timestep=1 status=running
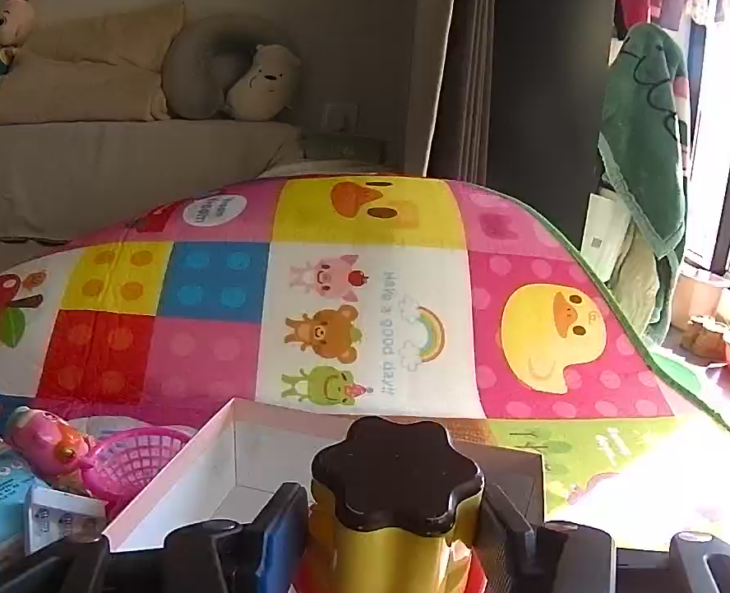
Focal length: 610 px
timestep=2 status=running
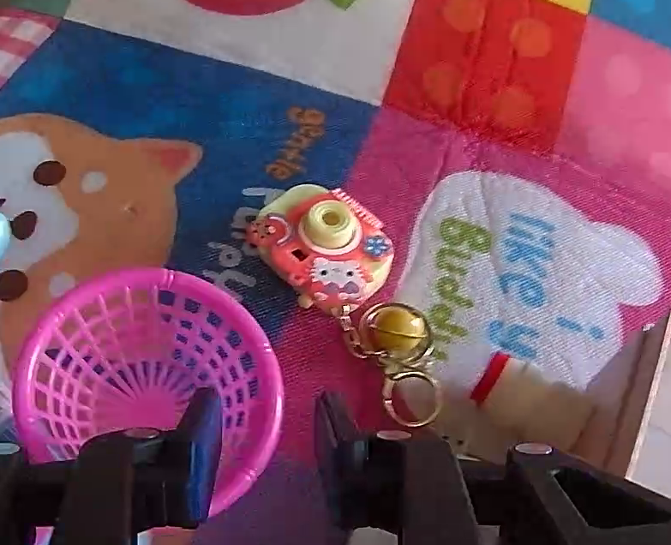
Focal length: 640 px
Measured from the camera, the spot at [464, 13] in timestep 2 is 33.2 cm away.
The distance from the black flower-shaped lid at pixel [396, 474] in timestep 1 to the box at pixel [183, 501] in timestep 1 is 23.3 cm.
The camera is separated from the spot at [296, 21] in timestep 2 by 33.7 cm.
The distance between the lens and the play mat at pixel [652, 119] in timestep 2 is 32.8 cm.
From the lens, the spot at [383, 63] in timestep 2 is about 33.6 cm away.
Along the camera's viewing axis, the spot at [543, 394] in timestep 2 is 22.2 cm out.
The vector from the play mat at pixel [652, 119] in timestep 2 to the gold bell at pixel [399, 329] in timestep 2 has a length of 21.1 cm.
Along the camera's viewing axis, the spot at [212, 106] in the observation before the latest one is 128.1 cm out.
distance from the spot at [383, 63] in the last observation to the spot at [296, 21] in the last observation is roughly 5.4 cm
